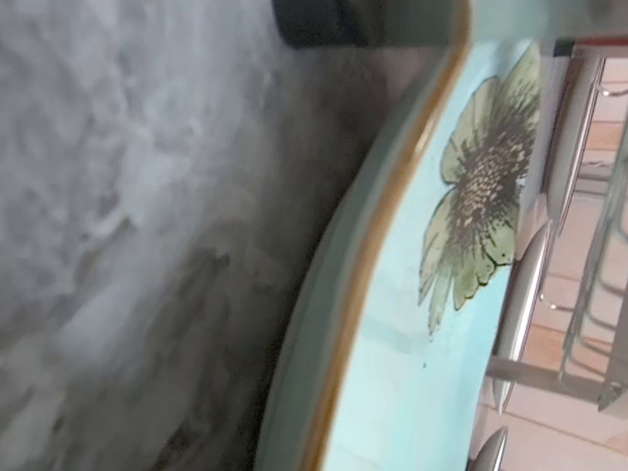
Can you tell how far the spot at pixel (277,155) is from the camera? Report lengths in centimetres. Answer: The spot at pixel (277,155) lies at roughly 9.1 centimeters from the camera.
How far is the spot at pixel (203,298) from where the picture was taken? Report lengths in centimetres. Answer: The camera sees the spot at pixel (203,298) at a depth of 7.9 centimeters.
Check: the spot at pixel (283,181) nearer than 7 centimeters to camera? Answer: no
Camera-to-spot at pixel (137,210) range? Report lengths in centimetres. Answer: From the lens, the spot at pixel (137,210) is about 6.4 centimeters away.
